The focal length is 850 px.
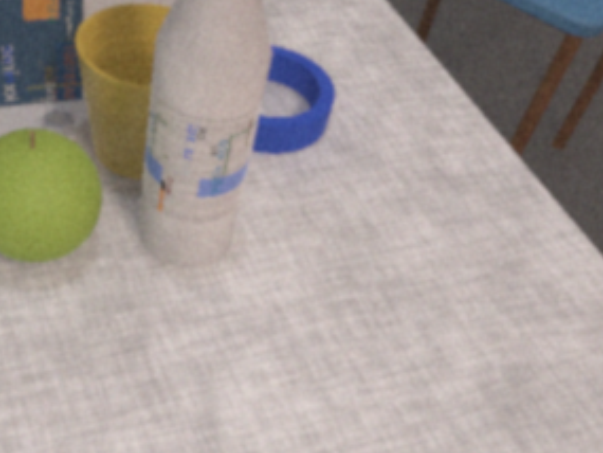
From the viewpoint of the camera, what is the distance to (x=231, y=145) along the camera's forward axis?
46.1cm

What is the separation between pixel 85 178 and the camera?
0.472 meters

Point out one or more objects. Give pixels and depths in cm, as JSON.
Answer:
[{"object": "box", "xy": [24, 37], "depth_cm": 55.9}, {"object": "bottle", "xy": [210, 70], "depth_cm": 42.5}]

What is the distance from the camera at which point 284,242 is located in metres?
0.555

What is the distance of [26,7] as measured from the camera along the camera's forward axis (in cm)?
54.5

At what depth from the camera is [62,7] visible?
55.6 centimetres

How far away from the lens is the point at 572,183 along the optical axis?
74.08 inches

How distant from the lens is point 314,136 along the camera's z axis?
622 millimetres
